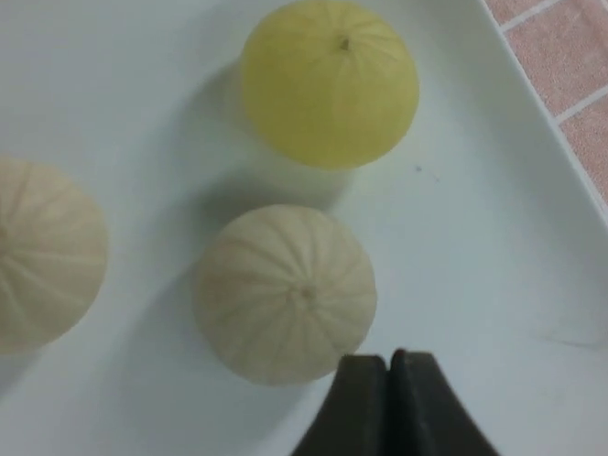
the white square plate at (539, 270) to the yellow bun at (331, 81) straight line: 4.0 inches.
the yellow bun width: 2.1 inches.
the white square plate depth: 11.0 inches.
